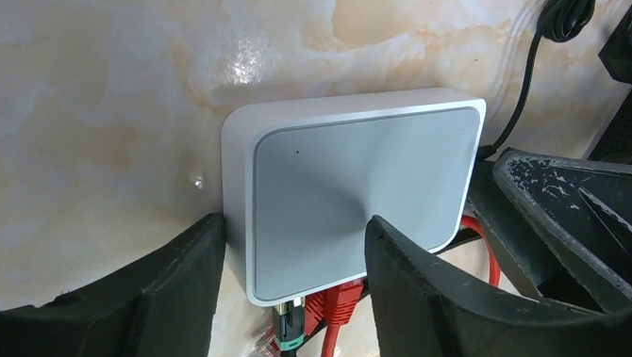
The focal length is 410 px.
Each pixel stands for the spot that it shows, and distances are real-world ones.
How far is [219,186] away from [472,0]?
12.6 centimetres

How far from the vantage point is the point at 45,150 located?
10.9 centimetres

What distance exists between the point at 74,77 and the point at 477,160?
176 millimetres

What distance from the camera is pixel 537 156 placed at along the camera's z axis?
16.8 centimetres

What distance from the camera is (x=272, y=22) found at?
0.128 m

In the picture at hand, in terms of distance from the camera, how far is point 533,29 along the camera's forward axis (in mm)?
197

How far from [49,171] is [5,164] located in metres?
0.011

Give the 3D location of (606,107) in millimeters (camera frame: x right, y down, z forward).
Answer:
(184, -45, 268)

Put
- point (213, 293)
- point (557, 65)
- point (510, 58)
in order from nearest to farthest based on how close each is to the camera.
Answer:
point (213, 293) → point (510, 58) → point (557, 65)

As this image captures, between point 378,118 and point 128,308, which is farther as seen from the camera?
point 378,118

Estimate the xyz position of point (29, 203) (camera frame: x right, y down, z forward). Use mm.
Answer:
(-83, 7, 112)

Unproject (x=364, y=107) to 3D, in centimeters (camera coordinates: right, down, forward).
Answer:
(1.6, -2.4, 13.8)

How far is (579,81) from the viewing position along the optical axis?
238 mm

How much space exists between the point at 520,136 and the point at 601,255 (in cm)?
8.3

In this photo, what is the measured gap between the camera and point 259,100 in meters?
0.137

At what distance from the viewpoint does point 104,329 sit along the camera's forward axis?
5.2 cm

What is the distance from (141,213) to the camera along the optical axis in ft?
0.434

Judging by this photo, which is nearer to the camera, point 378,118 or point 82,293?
point 82,293

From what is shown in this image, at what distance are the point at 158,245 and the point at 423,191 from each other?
0.102 m

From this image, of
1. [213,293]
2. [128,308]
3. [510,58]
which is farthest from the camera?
[510,58]

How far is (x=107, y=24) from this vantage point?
0.104 meters

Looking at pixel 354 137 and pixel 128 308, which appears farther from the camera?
pixel 354 137

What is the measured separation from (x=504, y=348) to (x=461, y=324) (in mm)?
11
